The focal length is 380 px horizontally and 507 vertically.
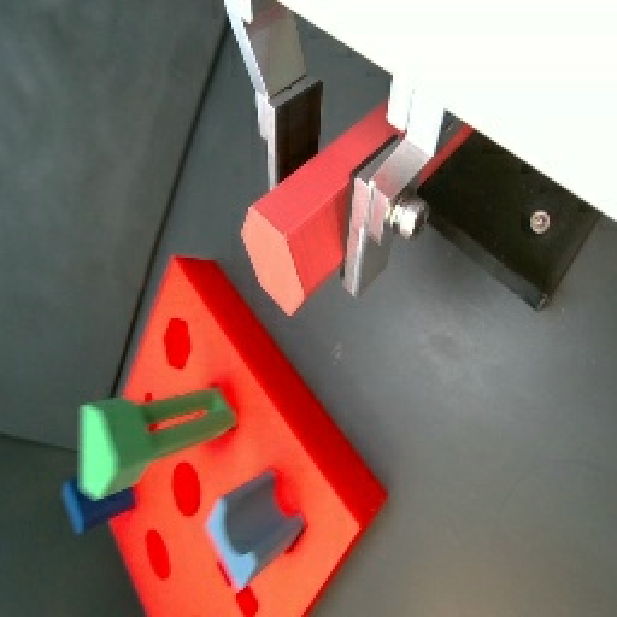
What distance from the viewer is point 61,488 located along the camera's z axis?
463 millimetres

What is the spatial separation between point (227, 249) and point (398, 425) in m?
0.20

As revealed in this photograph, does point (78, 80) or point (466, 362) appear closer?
point (466, 362)

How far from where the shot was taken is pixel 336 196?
12.9cm

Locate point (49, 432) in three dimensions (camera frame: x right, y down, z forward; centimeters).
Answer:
(-32.3, 11.7, 47.9)

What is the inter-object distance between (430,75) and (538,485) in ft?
0.73

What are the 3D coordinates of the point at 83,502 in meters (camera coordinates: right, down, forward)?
(-0.198, 0.131, 0.340)

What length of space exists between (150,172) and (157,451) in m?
0.24

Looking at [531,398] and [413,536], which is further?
[413,536]

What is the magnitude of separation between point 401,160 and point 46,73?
0.38m

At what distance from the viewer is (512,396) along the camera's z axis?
0.763 ft

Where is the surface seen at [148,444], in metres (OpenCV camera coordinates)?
(-0.093, 0.061, 0.228)

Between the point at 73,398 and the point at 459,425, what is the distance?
0.45 metres

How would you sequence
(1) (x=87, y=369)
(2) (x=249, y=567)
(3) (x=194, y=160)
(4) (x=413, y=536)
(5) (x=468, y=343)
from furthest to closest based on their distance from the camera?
(1) (x=87, y=369)
(3) (x=194, y=160)
(4) (x=413, y=536)
(5) (x=468, y=343)
(2) (x=249, y=567)

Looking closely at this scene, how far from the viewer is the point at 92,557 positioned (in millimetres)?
430

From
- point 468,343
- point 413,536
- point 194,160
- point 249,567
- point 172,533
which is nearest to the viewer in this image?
point 249,567

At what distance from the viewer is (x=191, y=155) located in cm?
39.4

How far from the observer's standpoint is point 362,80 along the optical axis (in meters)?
0.29

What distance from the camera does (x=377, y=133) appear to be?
0.15m

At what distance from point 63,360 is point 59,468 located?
0.11 metres

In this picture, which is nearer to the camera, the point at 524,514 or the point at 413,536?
the point at 524,514

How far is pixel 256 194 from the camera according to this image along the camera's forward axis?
1.136 feet

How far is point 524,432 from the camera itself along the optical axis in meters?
0.23
